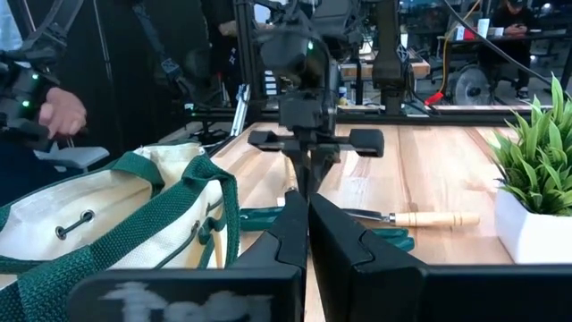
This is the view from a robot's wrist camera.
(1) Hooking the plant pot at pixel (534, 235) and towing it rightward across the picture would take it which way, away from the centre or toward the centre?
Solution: away from the centre
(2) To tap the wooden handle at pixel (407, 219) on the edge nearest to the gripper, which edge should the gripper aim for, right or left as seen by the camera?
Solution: left
